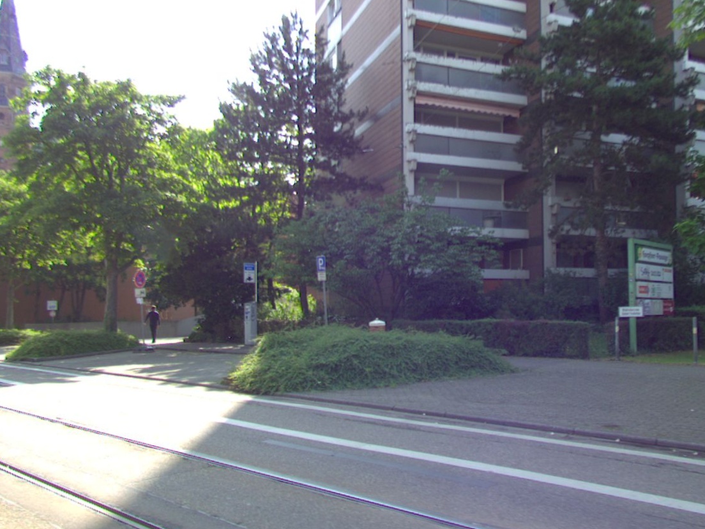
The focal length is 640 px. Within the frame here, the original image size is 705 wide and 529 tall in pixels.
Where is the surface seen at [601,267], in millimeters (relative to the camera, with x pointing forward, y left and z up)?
(23676, -9422, -102)

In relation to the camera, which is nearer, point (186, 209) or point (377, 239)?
point (377, 239)

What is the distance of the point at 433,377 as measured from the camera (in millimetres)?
11262

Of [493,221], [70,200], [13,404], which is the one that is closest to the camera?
[13,404]

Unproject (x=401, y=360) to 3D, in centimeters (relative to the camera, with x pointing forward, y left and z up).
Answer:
(1137, -89, -168)

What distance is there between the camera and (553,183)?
85.9 ft

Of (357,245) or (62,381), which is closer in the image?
(62,381)

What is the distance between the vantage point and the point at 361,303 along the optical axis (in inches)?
1143

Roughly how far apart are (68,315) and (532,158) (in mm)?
37568

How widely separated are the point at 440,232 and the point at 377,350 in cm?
839

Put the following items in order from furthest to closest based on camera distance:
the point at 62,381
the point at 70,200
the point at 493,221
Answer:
1. the point at 70,200
2. the point at 493,221
3. the point at 62,381

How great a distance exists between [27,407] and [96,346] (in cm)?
1117

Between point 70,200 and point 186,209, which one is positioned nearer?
point 70,200

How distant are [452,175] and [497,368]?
1502 centimetres

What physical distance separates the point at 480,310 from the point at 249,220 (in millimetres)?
9155

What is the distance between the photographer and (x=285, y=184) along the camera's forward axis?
26044 mm

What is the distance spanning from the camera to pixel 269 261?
24300 millimetres

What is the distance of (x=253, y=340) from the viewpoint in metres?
25.9

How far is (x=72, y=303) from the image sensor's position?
52800 mm

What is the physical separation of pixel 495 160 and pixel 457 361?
14.9 m

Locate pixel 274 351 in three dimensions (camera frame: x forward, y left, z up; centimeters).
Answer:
(2096, 256, -277)

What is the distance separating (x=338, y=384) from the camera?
10923mm

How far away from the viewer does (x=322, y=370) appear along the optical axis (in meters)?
11.4
